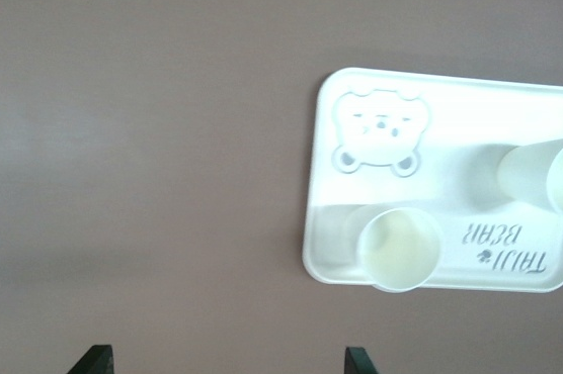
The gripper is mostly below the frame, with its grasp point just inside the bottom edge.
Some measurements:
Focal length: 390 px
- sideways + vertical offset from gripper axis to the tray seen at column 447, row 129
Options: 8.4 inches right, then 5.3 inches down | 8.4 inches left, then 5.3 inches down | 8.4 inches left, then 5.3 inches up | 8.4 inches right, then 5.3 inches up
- 8.4 inches right, then 5.3 inches up
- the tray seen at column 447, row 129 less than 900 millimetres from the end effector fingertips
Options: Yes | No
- Yes
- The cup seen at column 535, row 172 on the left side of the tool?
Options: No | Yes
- No
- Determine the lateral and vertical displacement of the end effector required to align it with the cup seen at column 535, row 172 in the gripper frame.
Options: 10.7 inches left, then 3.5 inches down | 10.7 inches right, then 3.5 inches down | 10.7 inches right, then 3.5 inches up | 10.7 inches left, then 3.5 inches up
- 10.7 inches right, then 3.5 inches up
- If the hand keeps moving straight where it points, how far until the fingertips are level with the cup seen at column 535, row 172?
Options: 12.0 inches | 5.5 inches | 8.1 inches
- 8.1 inches
